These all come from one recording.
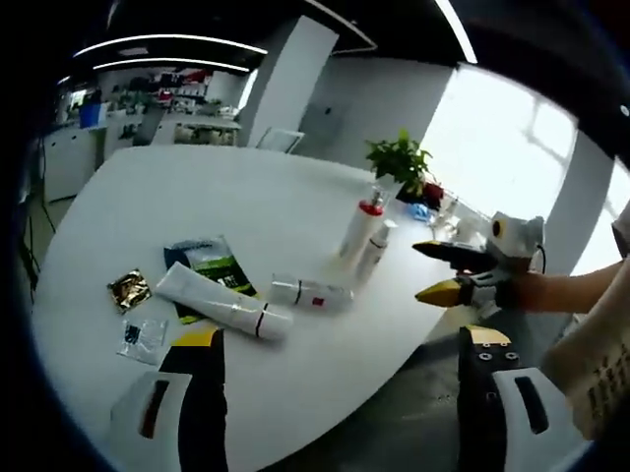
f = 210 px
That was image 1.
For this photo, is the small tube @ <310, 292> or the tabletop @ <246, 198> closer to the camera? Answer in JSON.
{"estimate": "small tube"}
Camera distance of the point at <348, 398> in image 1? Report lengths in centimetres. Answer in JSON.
{"estimate_cm": 19}
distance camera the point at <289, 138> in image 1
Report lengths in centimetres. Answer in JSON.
{"estimate_cm": 130}
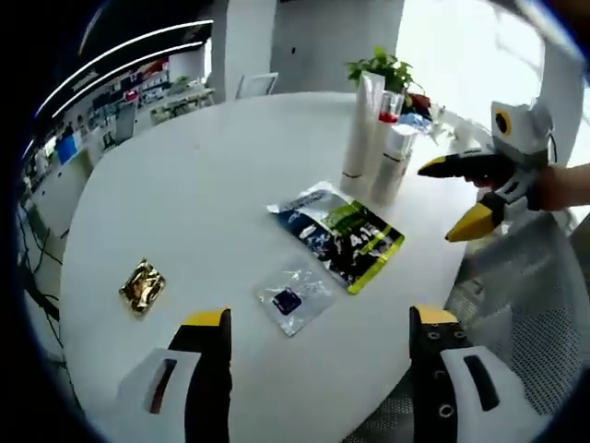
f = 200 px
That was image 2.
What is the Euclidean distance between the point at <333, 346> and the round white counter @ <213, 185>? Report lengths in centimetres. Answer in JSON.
{"estimate_cm": 30}
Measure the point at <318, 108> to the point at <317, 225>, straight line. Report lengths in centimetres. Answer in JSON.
{"estimate_cm": 71}
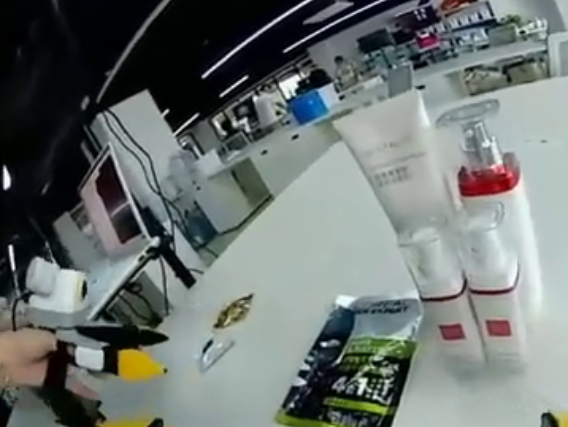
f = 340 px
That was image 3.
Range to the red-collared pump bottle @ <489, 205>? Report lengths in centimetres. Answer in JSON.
{"estimate_cm": 15}
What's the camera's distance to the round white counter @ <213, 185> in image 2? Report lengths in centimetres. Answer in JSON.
{"estimate_cm": 30}
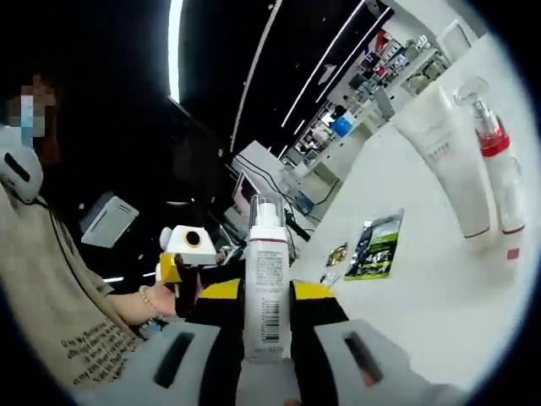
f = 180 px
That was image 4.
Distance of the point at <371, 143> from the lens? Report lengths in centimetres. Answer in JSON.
{"estimate_cm": 87}
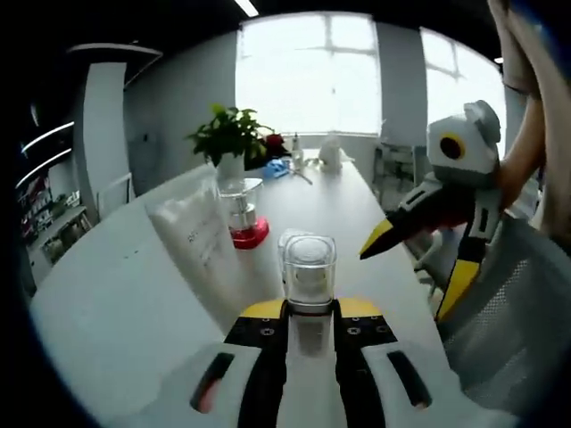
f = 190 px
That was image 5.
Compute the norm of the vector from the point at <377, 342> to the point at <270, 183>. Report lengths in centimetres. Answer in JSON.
{"estimate_cm": 71}
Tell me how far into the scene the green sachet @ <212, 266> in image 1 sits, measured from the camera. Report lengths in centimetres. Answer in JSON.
{"estimate_cm": 27}
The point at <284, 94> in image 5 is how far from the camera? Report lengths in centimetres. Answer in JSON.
{"estimate_cm": 187}
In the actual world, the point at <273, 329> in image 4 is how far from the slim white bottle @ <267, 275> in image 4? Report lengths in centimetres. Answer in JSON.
{"estimate_cm": 4}
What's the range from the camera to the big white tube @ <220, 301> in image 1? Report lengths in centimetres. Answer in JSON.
{"estimate_cm": 21}
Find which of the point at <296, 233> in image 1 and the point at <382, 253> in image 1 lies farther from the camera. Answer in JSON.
{"estimate": "point at <296, 233> in image 1"}
